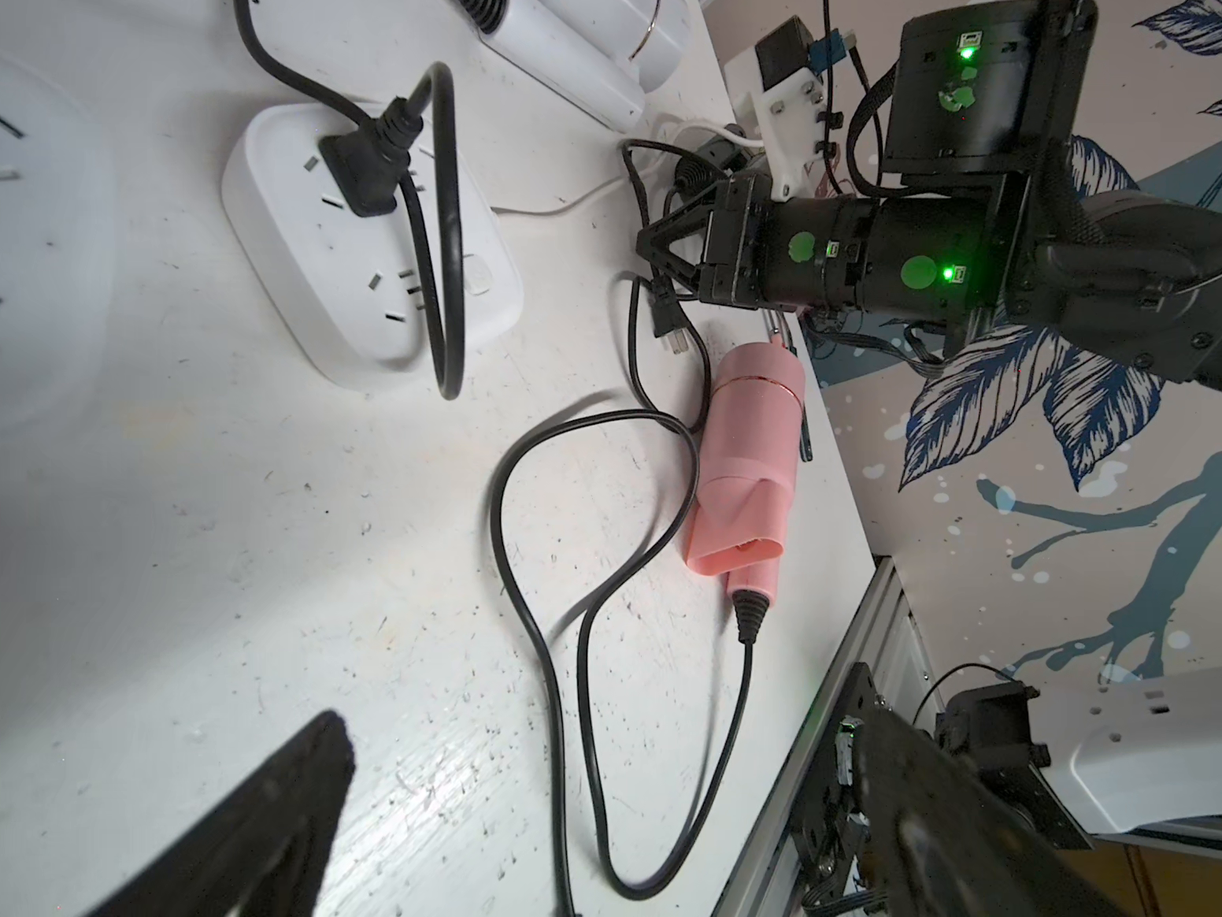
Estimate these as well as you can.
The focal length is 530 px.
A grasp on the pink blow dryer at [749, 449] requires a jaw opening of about 57 millimeters.
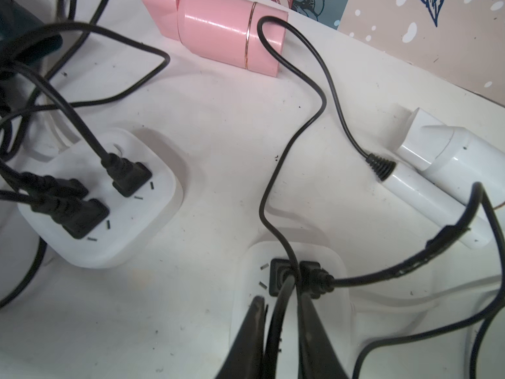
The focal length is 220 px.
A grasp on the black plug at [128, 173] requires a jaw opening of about 23 millimeters.
